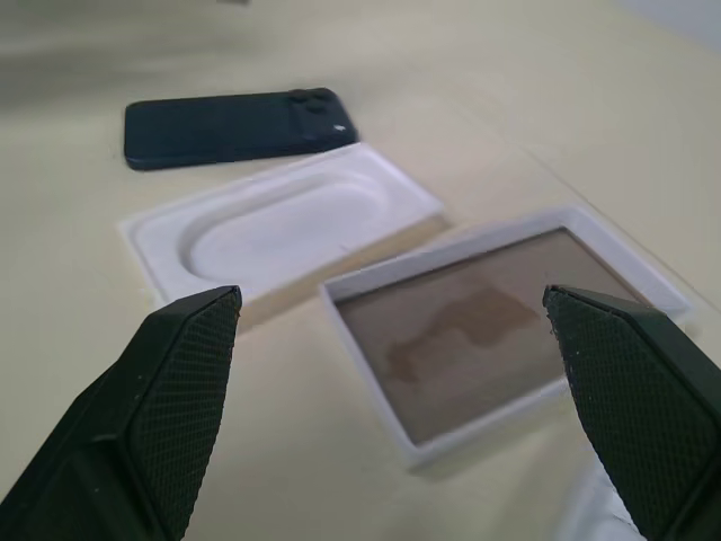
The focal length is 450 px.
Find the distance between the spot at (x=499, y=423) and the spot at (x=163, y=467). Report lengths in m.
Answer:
~0.165 m
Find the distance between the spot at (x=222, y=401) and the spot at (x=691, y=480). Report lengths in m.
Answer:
~0.075 m
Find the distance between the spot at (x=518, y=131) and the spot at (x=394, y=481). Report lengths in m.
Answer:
~0.303 m
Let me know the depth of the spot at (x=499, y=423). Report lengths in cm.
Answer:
The depth is 19.4 cm.
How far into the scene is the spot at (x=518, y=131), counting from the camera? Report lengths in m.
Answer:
Close to 0.369 m.
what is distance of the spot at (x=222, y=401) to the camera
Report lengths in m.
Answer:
Depth: 0.084 m.
